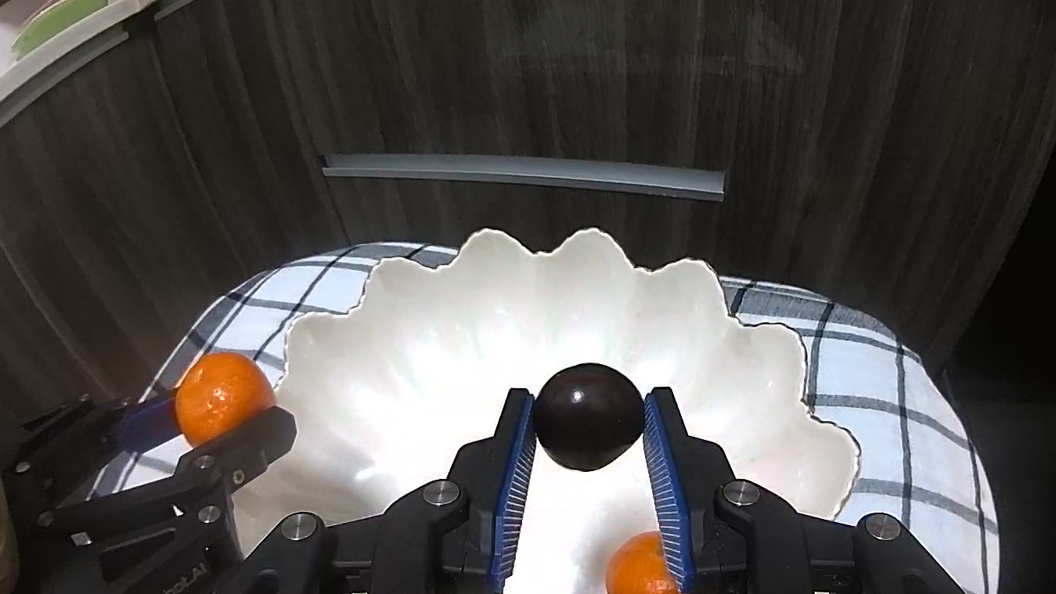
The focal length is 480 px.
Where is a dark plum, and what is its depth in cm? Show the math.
Pixel: (587, 415)
Edges: (543, 448), (632, 382)
Size in the image = sqrt((632 - 543)^2 + (448 - 382)^2) = 111 px
True size ≈ 2.8 cm
Distance = focal length * true size / size in the image = 480 * 2.8 / 111 = 12.1 cm
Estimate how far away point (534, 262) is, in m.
0.277
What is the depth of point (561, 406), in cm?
11.2
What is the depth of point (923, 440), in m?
0.221
